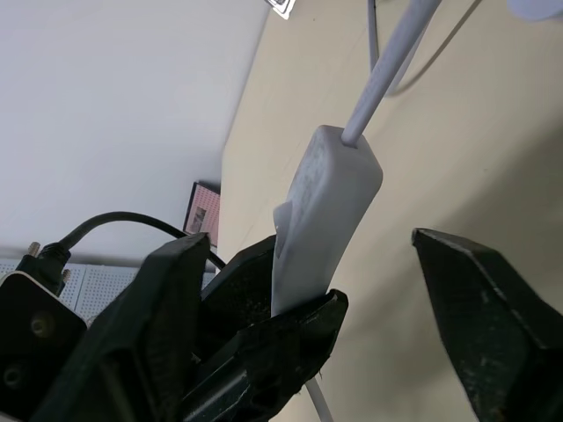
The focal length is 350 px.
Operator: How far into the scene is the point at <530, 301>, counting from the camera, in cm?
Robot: The point at <530, 301> sits about 6.3 cm away.
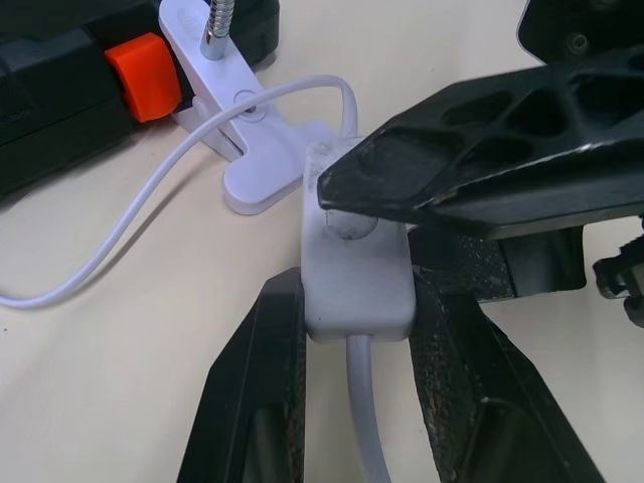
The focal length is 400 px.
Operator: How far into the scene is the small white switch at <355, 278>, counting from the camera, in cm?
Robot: The small white switch at <355, 278> sits about 8.6 cm away.
